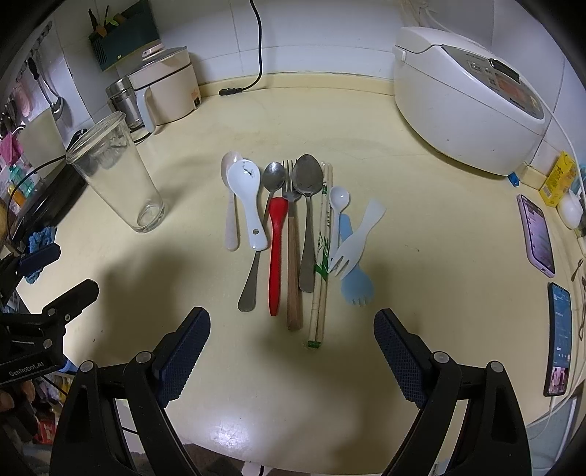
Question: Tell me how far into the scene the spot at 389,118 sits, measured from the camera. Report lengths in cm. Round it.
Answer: Approximately 36 centimeters.

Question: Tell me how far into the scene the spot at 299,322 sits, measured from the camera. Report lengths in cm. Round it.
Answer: Approximately 18 centimeters.

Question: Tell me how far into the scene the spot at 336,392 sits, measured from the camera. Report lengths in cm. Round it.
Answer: Approximately 15 centimeters.

